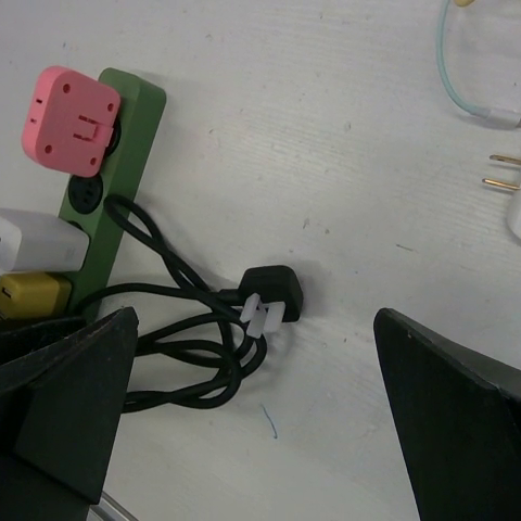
### Taking the point where the gripper's fingers meet when closed as the origin, give the x, y, z location of the pink plug in metres along the camera axes, x right, y up, z forward.
-0.116, 0.118, 0.118

### Relative to the camera, where is the white adapter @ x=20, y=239? Axes are x right, y up, z forward; units are metres.
-0.152, 0.018, 0.269

